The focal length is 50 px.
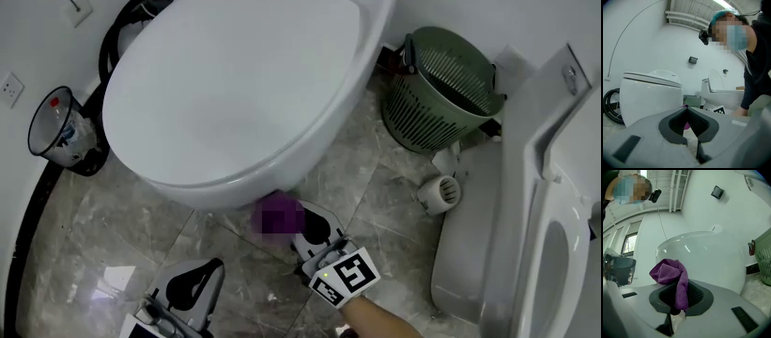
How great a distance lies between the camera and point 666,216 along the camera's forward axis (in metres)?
1.48

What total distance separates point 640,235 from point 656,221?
66.2 cm

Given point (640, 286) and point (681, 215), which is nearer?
point (640, 286)

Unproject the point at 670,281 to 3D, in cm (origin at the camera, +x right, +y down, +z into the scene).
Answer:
(-3.3, 5.7, 9.1)

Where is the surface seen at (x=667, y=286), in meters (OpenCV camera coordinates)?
(-0.033, 0.055, 0.071)

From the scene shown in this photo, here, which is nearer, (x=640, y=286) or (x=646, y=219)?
(x=640, y=286)

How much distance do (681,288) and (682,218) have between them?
6.909 ft

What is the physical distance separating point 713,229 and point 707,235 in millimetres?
320

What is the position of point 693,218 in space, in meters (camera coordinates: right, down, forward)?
(0.179, -0.965, 1.168)

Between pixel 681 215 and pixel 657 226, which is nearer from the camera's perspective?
pixel 657 226

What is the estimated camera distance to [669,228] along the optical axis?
1.26m

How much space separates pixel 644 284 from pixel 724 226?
1.60 metres

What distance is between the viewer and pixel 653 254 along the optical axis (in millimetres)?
893

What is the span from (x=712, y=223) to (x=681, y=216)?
1.51m

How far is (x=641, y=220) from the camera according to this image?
1319mm

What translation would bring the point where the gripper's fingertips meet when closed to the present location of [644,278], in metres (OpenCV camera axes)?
(-0.762, 0.404, 0.562)

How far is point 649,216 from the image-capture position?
4.331 feet

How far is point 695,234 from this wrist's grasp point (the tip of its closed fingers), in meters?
0.16

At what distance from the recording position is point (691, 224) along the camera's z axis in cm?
130.6

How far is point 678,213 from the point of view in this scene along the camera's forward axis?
5.710 feet

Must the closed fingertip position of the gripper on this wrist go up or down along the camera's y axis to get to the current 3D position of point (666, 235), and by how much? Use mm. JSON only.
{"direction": "up", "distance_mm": 529}

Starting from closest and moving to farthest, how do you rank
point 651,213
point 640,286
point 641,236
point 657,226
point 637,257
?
1. point 640,286
2. point 637,257
3. point 641,236
4. point 657,226
5. point 651,213

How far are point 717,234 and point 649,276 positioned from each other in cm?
109.9

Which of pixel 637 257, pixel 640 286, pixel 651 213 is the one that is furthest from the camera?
pixel 651 213

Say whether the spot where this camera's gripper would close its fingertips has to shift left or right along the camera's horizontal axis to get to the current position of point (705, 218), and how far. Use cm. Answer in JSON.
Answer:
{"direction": "right", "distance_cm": 38.4}

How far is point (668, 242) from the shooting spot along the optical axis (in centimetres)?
17.8

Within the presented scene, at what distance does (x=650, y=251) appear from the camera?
901mm
